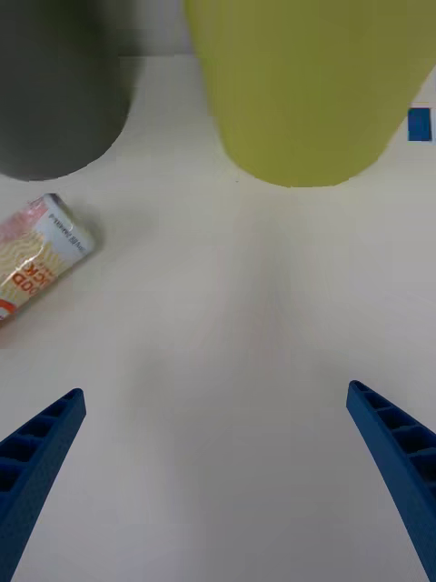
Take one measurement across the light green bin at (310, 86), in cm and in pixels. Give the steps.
True size ≈ 14.4 cm
Edge pixels: (207, 93), (417, 93)
Size in pixels = 417 - 207 = 210 px
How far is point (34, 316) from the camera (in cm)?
28.0
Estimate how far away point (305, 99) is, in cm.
21.0
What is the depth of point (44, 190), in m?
0.33
